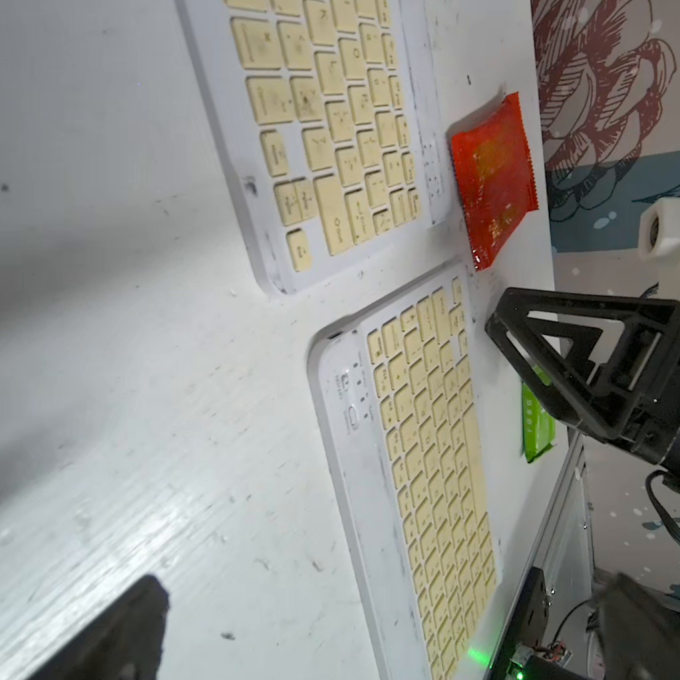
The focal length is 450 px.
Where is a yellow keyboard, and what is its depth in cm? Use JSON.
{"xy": [416, 347], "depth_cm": 24.8}
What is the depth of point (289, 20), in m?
0.165
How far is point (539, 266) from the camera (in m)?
0.424
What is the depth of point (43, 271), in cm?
11.0
